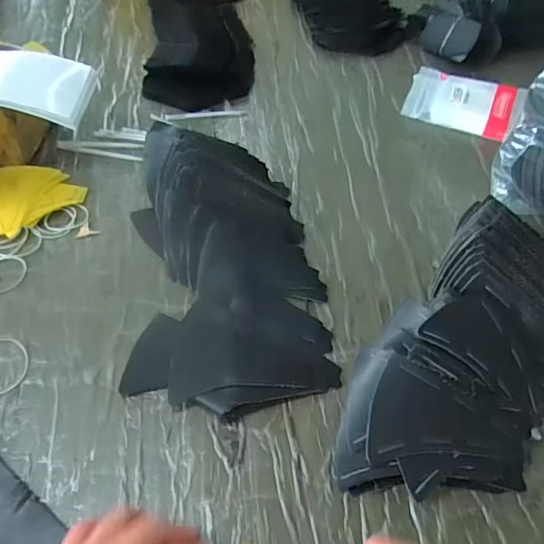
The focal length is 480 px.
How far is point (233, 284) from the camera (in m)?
0.45
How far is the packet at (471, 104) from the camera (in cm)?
68.0
